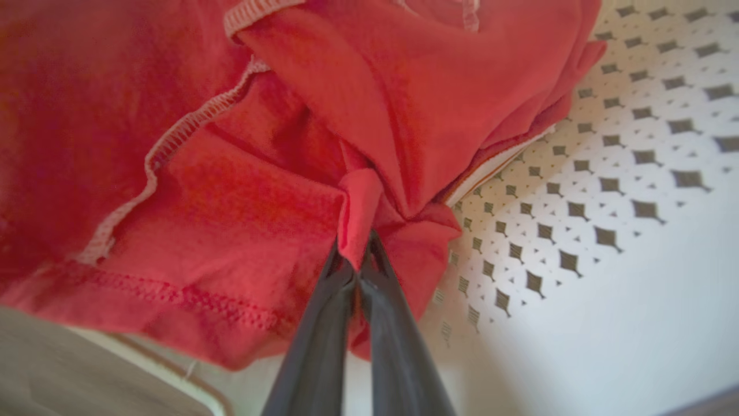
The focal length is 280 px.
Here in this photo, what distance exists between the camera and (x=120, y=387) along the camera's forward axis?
44.0 cm

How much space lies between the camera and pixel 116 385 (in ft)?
1.443

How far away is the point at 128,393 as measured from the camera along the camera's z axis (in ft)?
1.440

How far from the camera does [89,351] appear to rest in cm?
40.6
